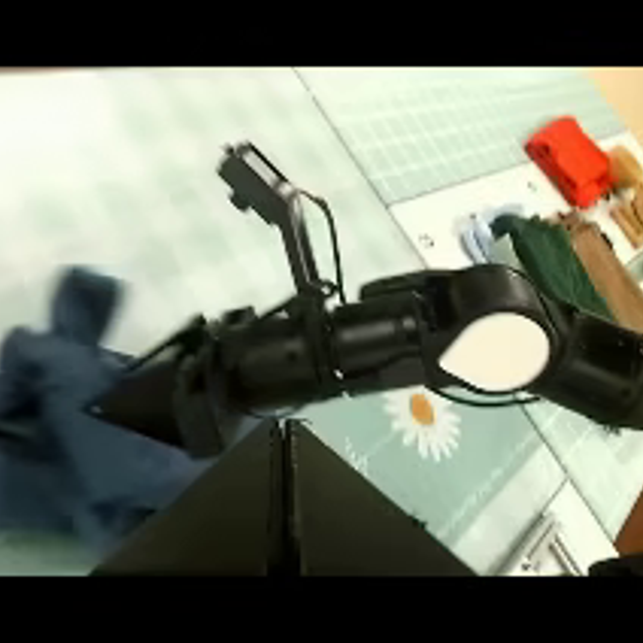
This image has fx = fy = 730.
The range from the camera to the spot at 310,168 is 35.7 in.
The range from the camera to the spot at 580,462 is 38.0 in.
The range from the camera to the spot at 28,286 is 23.1 in.
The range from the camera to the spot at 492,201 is 45.9 in.
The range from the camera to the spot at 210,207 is 30.0 in.
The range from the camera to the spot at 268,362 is 17.7 in.
